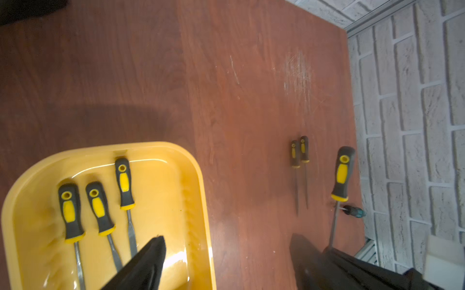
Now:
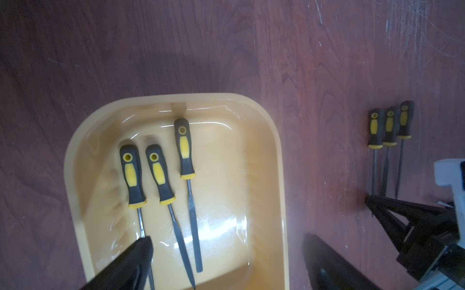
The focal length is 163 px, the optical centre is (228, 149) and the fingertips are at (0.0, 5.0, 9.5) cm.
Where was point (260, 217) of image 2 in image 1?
[195, 237]
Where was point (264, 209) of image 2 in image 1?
[196, 228]
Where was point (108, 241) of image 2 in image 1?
[41, 278]
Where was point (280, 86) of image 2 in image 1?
[210, 128]
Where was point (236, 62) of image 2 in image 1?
[173, 112]
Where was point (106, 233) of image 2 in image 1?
[40, 270]
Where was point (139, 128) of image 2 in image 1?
[80, 168]
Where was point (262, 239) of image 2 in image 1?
[198, 256]
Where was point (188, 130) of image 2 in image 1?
[128, 167]
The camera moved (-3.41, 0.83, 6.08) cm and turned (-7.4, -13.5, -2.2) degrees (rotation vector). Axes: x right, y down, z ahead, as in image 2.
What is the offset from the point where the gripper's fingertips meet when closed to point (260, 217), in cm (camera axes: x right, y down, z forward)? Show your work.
Match in image 1: (195, 237)
Lens distortion: small
Corrected for the turn = (195, 237) rotated by (7.4, 13.5, 2.2) degrees = (232, 209)
Disparity in x = 232 − 260 = -28 px
Pixels from centre = 232 − 228 = 4 px
Depth = (focal length × move right − pixels from centre × move ahead) / disparity = (163 × (-3.41) − 4 × 6.08) / (-28) = (-555.83 − 24.32) / (-28) = -580.15 / (-28) = 20.7 cm
Right of the camera ≈ 4.0 cm
Down from the camera ≈ 8.1 cm
From the fingertips = (right, down, depth) − fingertips = (4.0, 8.1, 20.7) − (0.0, 5.0, 9.5) = (4.0, 3.1, 11.2) cm
Would closing now pinch that exact spot? no
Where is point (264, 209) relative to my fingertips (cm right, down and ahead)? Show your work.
Match in image 1: (196, 228)
Lens distortion: small
Corrected for the turn = (196, 228) rotated by (7.4, 13.5, 2.2) degrees = (233, 202)
Disparity in x = 233 − 264 = -31 px
Pixels from centre = 233 − 228 = 5 px
Depth = (focal length × move right − pixels from centre × move ahead) / disparity = (163 × (-3.41) − 5 × 6.08) / (-31) = (-555.83 − 30.4) / (-31) = -586.23 / (-31) = 18.9 cm
Right of the camera ≈ 4.1 cm
Down from the camera ≈ 6.5 cm
From the fingertips = (right, down, depth) − fingertips = (4.1, 6.5, 18.9) − (0.0, 5.0, 9.5) = (4.1, 1.5, 9.4) cm
Would closing now pinch that exact spot? no
